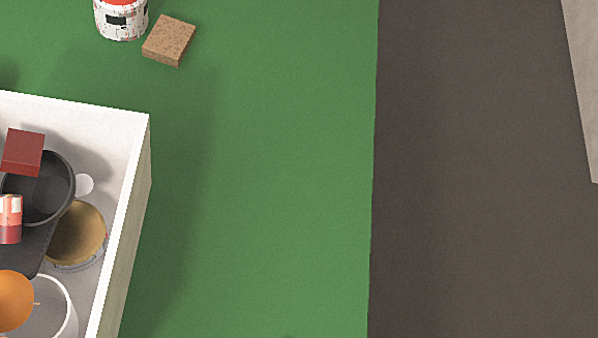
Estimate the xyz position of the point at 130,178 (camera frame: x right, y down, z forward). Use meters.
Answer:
(-0.174, 0.010, 0.649)

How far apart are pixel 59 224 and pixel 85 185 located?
0.06 m

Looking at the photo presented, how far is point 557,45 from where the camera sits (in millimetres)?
1993

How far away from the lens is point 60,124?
705 mm

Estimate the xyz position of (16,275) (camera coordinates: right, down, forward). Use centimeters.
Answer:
(-28.2, 10.6, 62.5)

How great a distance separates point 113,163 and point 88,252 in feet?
0.37

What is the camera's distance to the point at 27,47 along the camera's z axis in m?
0.90

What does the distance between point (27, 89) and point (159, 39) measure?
19.9 centimetres

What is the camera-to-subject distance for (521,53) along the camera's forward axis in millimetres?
1951

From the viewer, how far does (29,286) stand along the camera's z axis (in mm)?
631

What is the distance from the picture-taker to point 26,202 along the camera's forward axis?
0.72m

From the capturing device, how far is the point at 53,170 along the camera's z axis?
0.73 metres

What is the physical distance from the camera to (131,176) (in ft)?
2.13
